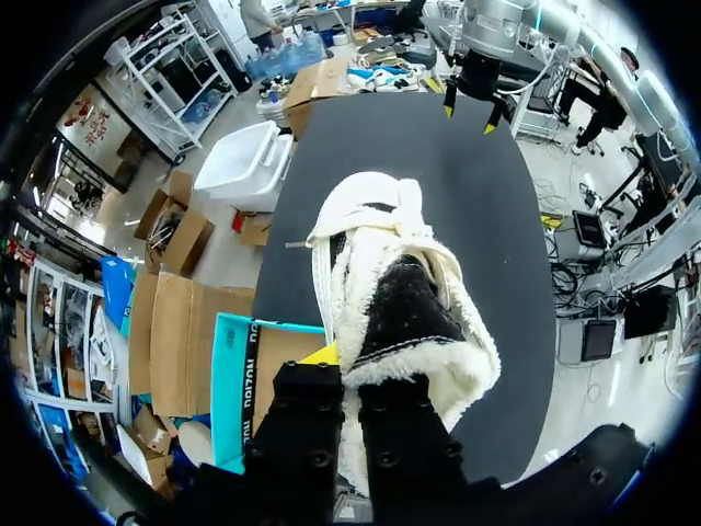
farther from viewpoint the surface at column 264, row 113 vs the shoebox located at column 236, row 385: The surface at column 264, row 113.
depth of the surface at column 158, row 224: 143.3 centimeters.
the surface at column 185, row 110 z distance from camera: 176.3 centimeters.
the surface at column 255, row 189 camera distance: 82.3 centimeters.
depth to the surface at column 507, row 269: 41.3 centimeters.
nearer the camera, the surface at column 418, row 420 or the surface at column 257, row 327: The surface at column 418, row 420.
